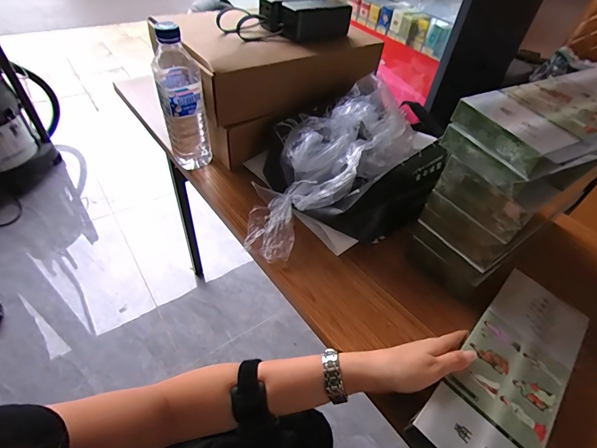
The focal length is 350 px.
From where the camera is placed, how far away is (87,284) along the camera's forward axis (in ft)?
4.208

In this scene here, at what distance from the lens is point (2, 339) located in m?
1.134

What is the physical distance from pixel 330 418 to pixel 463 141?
0.972 m

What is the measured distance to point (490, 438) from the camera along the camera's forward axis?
320 millimetres

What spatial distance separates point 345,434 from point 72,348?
908mm

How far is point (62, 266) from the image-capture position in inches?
51.79

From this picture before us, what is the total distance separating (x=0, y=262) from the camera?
1326 mm

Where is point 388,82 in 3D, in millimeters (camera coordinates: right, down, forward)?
(419, -661, 1620)

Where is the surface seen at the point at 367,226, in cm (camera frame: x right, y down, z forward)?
(10.3, 0.4, 51.6)

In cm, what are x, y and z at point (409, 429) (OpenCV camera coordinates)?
(10.5, 19.3, 32.7)

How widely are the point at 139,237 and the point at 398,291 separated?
128.3 centimetres

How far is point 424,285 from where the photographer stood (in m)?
0.511

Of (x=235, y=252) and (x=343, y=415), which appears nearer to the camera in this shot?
(x=343, y=415)

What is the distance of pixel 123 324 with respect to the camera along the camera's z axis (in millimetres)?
1187

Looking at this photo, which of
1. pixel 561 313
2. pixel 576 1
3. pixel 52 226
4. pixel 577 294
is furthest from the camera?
pixel 576 1

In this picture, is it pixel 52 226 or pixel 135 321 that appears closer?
pixel 135 321

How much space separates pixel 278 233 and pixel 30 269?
1.254 meters

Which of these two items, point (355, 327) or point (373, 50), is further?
point (373, 50)

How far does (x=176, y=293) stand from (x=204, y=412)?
101.6 cm

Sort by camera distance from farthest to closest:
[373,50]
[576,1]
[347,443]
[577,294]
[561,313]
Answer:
[576,1] > [347,443] > [373,50] > [577,294] > [561,313]

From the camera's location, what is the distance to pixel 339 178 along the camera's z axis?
432 mm

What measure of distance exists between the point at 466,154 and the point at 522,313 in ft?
0.696

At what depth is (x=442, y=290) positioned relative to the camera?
0.500m
